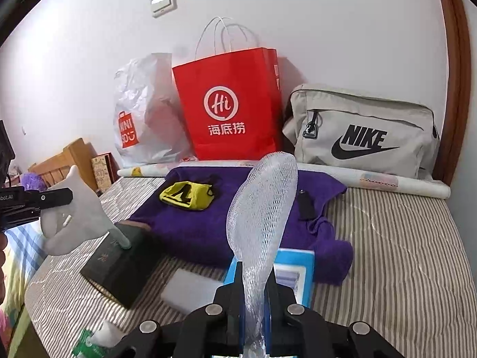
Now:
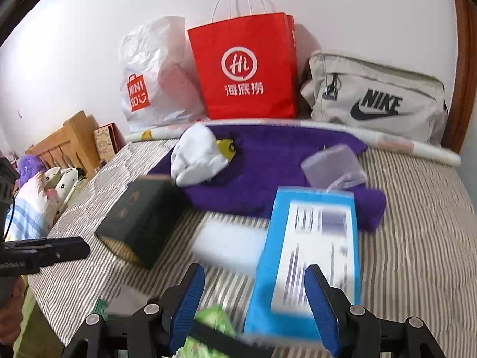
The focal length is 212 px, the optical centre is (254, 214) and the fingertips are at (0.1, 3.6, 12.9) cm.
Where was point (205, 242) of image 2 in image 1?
[173, 291]
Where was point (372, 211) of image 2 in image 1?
[337, 262]
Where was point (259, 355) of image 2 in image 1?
out of view
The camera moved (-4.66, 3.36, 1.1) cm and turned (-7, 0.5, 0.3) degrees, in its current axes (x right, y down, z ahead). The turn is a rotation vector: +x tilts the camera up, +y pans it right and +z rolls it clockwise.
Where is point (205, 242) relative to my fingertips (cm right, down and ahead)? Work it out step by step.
Same point in image 1: (173, 291)
Lens distortion: too large to triangulate
Depth ≈ 23.3 cm
Right of the camera ≈ -5.6 cm
Down from the camera ≈ 3.2 cm
Offset = (right, down, depth) − fingertips = (-5.6, 3.2, 23.3) − (0.1, 3.6, 12.9) = (-5.7, -0.4, 10.4) cm
Between the fingers? no
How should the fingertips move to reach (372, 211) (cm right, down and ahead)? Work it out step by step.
Same point in image 1: (337, 262)
Lens distortion: too large to triangulate
Depth ≈ 22.9 cm
Right of the camera ≈ 14.4 cm
Down from the camera ≈ -0.4 cm
Offset = (right, down, depth) − fingertips = (14.4, -0.4, 22.9) − (0.1, 3.6, 12.9) = (14.3, -4.0, 10.0) cm
Between the fingers? no
